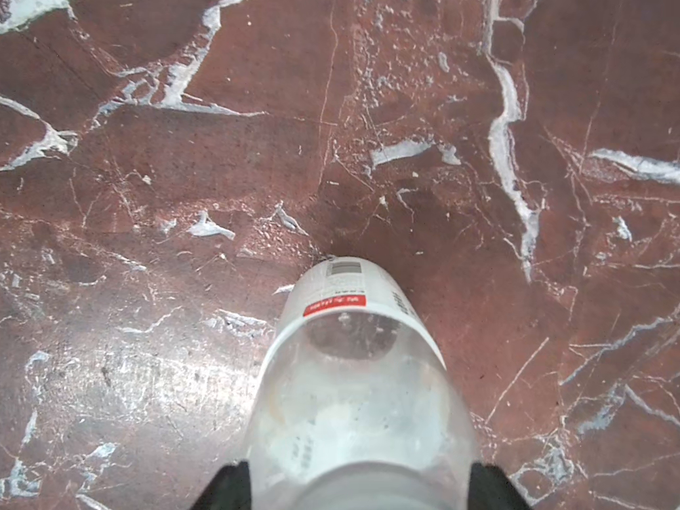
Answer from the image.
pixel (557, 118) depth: 23.6 cm
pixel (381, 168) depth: 24.3 cm
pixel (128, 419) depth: 27.2 cm
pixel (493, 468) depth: 9.5 cm
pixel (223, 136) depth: 24.2 cm
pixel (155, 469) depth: 27.7 cm
